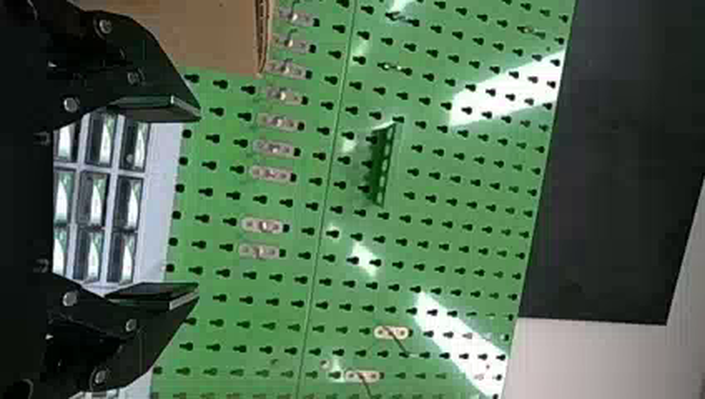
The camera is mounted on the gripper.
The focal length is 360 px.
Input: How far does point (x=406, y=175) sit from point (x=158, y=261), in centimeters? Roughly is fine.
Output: 51 centimeters
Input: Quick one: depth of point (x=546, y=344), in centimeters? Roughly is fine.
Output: Approximately 107 centimeters.
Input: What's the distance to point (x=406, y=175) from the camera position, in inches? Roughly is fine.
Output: The camera is 31 inches from point (x=406, y=175).
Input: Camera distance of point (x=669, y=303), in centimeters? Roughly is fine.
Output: 119 centimeters.
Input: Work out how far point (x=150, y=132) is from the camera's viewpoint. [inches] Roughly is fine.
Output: That's 20 inches.
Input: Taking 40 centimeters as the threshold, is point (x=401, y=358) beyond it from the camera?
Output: yep
